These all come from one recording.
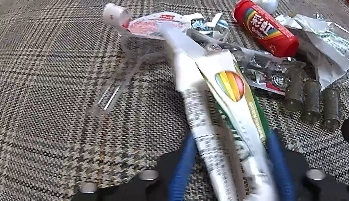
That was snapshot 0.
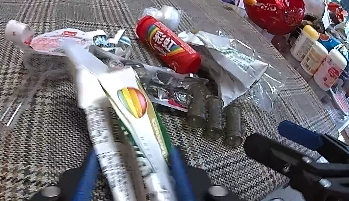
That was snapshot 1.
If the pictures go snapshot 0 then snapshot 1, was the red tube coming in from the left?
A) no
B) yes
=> A) no
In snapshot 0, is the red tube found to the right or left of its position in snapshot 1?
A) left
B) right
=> B) right
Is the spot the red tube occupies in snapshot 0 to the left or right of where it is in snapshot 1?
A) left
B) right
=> B) right
